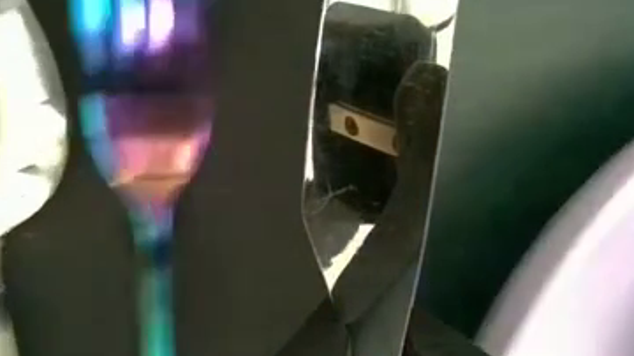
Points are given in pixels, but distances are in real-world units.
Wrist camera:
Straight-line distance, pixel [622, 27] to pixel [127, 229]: 15.3 centimetres.
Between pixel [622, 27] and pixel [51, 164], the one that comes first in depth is pixel [51, 164].
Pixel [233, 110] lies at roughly 13.9 centimetres from the camera.
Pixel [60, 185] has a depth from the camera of 12.8 centimetres.
